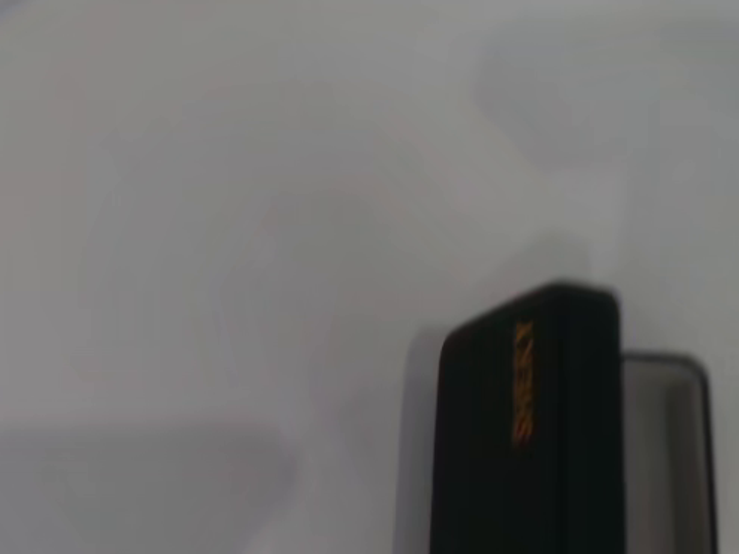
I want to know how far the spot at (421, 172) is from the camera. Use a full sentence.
The spot at (421, 172) has a depth from the camera of 34.1 centimeters.
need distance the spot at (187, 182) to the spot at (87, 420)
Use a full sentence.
The estimated distance from the spot at (87, 420) to the spot at (187, 182) is 9.4 centimeters.
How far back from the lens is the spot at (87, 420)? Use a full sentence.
The distance from the camera to the spot at (87, 420) comes out to 30.6 centimeters.
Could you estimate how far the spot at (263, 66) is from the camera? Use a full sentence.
The distance from the camera to the spot at (263, 66) comes out to 36.2 centimeters.
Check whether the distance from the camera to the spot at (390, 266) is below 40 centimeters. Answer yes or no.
yes
